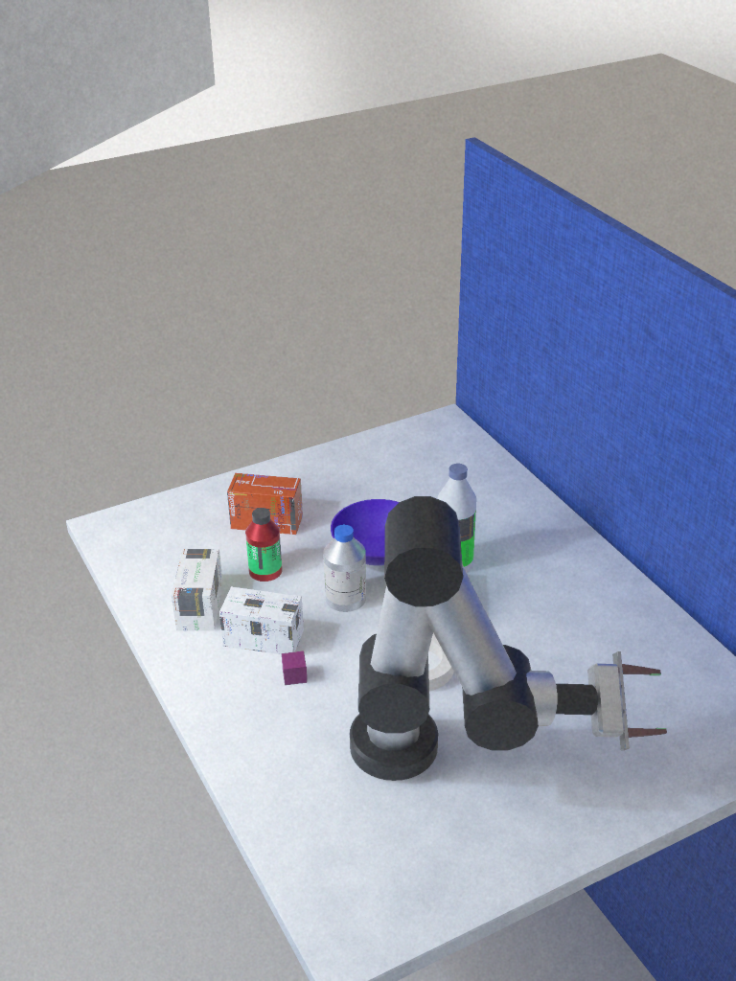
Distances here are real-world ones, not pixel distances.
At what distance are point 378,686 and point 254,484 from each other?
2.089ft

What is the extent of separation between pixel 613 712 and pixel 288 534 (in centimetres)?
73.4

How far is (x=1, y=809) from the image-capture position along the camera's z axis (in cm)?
285.4

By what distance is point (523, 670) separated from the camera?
1.647 metres

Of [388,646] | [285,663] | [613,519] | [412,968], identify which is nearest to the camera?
[412,968]

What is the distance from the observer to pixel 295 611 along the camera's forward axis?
74.88 inches

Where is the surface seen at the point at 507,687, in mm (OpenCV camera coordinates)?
(184, 259, 1604)

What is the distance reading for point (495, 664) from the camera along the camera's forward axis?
1595 mm

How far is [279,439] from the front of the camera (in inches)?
161.38

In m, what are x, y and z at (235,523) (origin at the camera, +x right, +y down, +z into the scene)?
(-0.238, 0.059, 2.181)

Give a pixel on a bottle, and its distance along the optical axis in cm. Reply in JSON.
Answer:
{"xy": [345, 571], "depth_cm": 195.7}

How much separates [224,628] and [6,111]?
14.835 ft

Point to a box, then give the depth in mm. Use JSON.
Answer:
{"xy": [262, 621], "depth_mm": 1894}

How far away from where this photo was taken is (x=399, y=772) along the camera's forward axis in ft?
5.601

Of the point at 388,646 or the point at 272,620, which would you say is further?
the point at 272,620

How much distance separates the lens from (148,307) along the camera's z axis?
15.999 feet

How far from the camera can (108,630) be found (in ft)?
10.977

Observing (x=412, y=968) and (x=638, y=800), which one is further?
(x=638, y=800)

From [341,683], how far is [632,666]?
44.7 cm
